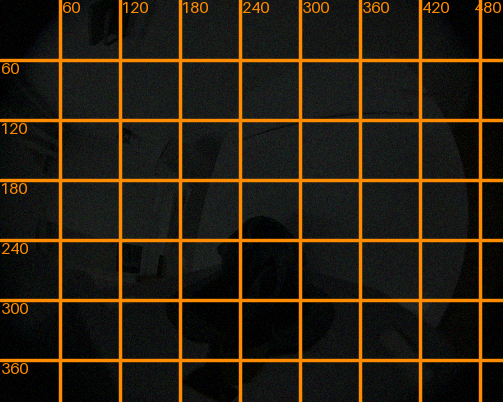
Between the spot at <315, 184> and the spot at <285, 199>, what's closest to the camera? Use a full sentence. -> Between the spot at <315, 184> and the spot at <285, 199>, the one more in the foreground is the spot at <315, 184>.
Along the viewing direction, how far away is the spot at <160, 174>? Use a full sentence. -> The camera is separated from the spot at <160, 174> by 30.3 in.
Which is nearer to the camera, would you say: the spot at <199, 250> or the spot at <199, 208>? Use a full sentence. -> From the camera's viewpoint, the closer of the spot at <199, 250> and the spot at <199, 208> is the spot at <199, 250>.
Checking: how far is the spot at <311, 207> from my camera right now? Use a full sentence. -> The distance from the camera to the spot at <311, 207> is 4.5 in.
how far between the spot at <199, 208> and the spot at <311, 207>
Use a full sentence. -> Measured point to point, the spot at <199, 208> and the spot at <311, 207> are 29.2 in apart.
